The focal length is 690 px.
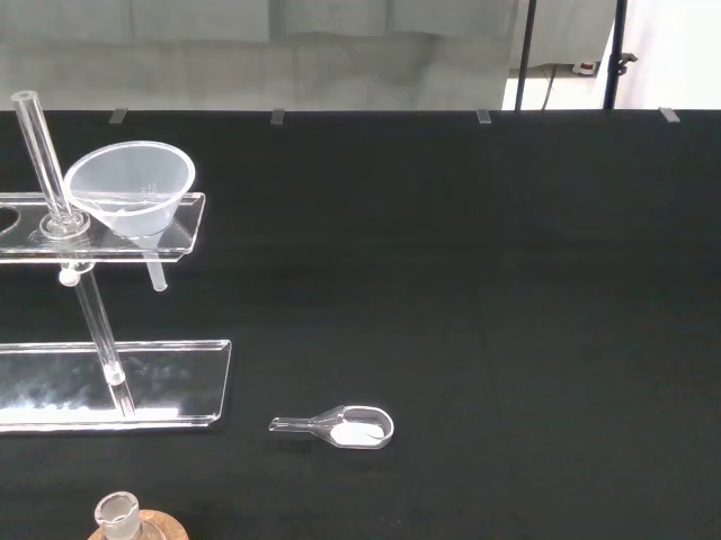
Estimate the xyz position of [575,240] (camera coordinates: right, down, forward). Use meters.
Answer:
(0.248, -0.036, 0.812)

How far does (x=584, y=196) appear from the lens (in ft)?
2.89

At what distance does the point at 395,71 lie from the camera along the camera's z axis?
1.53 meters

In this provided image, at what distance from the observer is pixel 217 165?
3.029 ft

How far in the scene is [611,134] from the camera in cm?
100.5

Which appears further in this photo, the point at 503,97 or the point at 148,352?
the point at 503,97

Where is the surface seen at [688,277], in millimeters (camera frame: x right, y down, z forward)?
(358, 7, 764)

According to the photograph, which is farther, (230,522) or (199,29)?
(199,29)

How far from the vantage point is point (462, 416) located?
24.11 inches

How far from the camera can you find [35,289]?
2.392 ft

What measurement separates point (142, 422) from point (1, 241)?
0.644 feet

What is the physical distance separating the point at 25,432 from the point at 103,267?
22.1 centimetres

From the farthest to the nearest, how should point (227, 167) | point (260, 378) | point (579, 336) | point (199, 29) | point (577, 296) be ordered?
point (199, 29), point (227, 167), point (577, 296), point (579, 336), point (260, 378)

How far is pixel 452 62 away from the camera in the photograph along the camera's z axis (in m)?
1.52

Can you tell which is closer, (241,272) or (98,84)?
(241,272)

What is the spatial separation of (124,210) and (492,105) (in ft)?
4.02

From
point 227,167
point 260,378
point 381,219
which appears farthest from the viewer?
point 227,167

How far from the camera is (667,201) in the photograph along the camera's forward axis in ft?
2.87

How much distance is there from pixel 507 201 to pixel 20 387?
22.88 inches

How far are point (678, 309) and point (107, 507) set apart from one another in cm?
57.5

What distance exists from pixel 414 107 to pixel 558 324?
3.254ft

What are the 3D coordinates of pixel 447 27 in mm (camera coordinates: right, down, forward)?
(179, -520, 1473)

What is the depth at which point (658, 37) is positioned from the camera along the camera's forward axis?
139.7 cm
